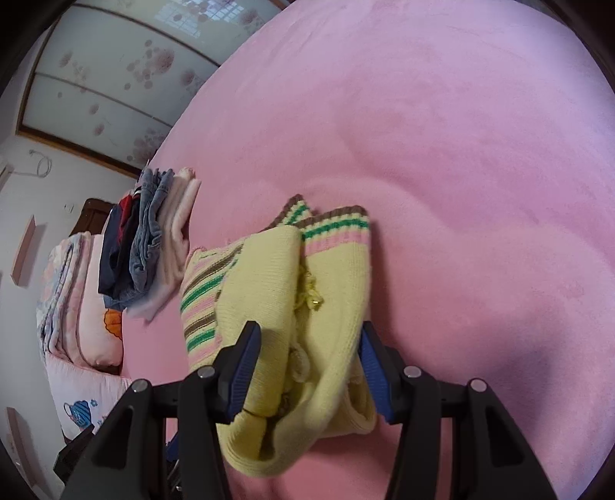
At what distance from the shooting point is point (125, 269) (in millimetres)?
326

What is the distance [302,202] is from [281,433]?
0.17 metres

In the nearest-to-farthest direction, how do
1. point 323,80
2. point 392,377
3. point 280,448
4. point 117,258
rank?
point 392,377, point 280,448, point 323,80, point 117,258

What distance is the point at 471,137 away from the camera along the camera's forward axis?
0.12 m

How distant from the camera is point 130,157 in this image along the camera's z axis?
1.71m

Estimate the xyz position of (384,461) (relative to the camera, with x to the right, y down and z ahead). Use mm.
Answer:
(53, 136, 114)

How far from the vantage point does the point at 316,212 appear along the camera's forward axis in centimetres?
20.8

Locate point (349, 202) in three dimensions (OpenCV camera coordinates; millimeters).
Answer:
(33, -51, 187)

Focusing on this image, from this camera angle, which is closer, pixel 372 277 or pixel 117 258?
pixel 372 277

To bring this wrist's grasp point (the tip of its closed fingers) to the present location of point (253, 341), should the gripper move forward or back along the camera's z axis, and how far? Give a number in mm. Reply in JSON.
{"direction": "back", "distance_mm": 25}

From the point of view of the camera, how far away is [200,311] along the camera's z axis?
0.19 m

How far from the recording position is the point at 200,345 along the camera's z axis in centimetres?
17.9

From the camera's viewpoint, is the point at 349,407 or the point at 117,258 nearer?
the point at 349,407

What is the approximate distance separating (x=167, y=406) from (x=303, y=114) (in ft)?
1.03

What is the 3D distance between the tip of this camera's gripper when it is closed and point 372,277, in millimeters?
59

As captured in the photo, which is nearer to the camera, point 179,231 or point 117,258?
point 117,258

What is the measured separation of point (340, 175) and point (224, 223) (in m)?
0.18

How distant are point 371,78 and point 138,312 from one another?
2.022ft

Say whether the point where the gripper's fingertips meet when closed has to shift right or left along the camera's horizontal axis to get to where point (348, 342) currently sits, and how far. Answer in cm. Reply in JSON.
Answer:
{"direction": "right", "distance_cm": 1.9}

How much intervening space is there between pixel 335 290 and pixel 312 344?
0.03m

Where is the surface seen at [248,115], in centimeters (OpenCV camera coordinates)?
(-11.2, -27.8, 36.6)

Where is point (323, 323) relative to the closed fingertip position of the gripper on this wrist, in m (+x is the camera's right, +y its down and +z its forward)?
(0.008, -0.003, 0.003)

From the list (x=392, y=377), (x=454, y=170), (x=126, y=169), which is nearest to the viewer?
(x=392, y=377)

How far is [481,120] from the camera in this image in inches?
4.66

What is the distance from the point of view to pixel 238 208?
0.29m

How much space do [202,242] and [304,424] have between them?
0.32 metres

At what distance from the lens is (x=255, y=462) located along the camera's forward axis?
93 millimetres
